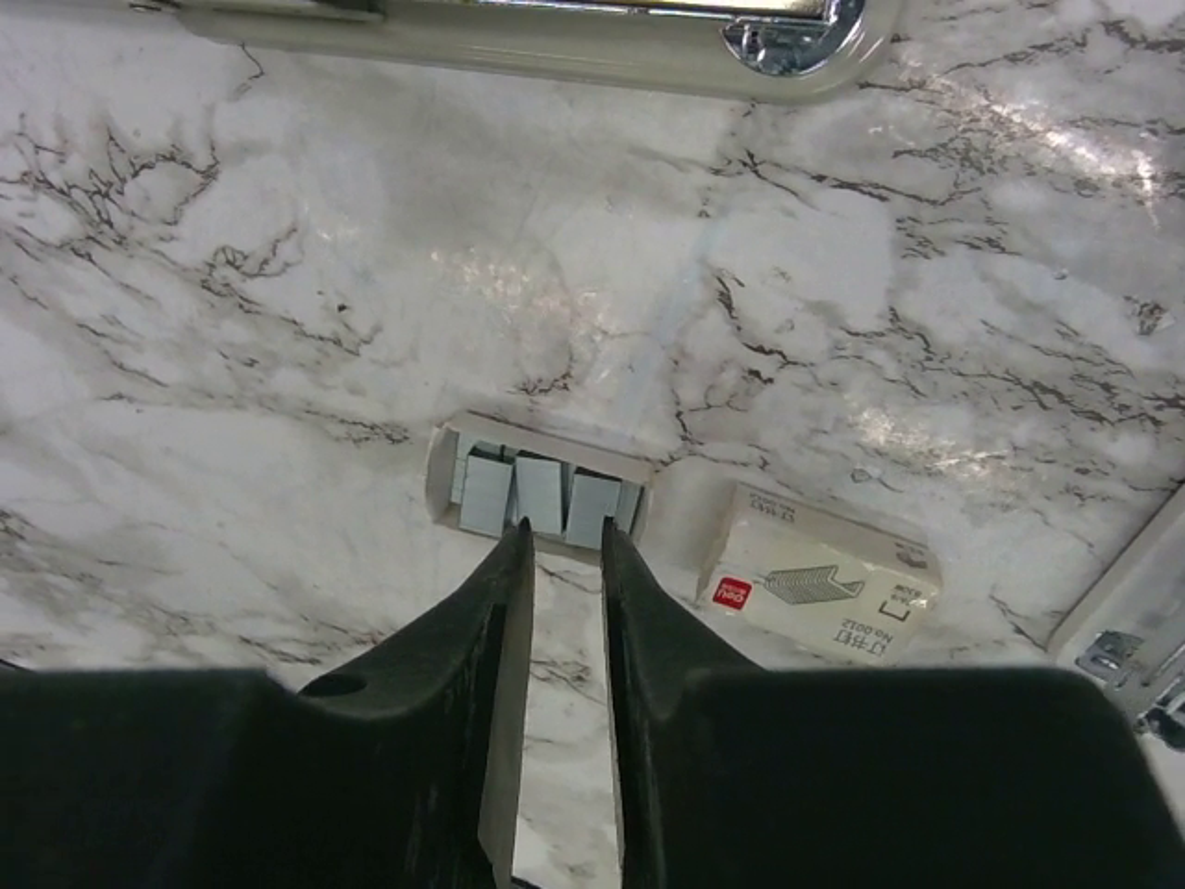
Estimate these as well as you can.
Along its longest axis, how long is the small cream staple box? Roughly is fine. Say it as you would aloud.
five centimetres
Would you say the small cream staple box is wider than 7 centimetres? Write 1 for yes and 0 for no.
0
